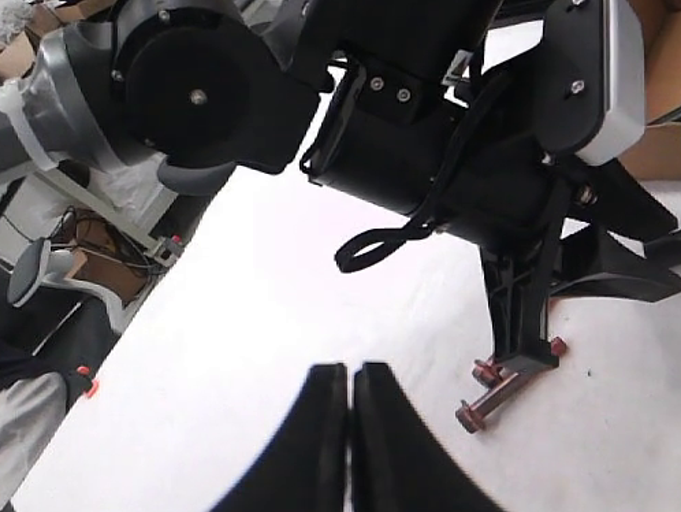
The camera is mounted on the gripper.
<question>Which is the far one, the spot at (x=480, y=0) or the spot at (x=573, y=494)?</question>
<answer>My answer is the spot at (x=573, y=494).</answer>
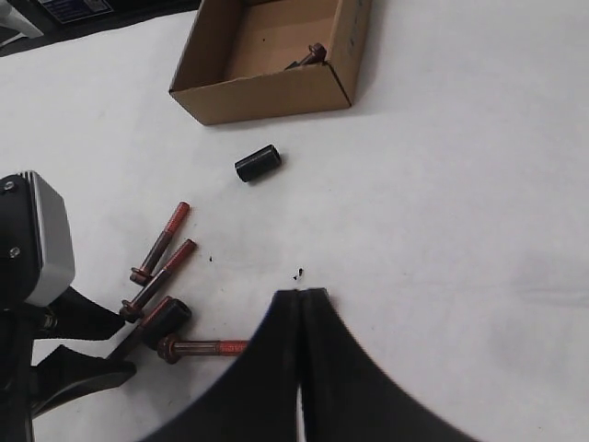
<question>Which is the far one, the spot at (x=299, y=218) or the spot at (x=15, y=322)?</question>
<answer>My answer is the spot at (x=299, y=218).</answer>
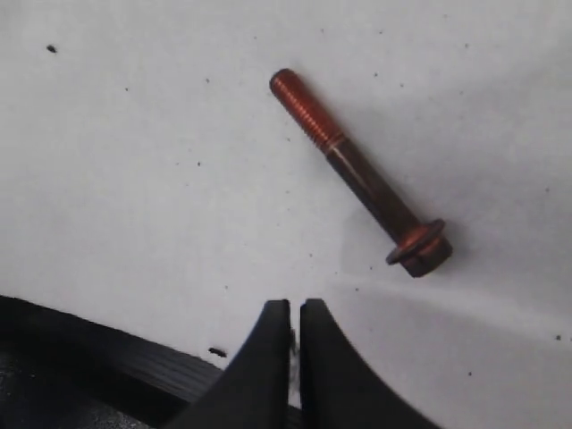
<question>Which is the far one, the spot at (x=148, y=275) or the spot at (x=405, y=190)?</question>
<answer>My answer is the spot at (x=148, y=275).</answer>
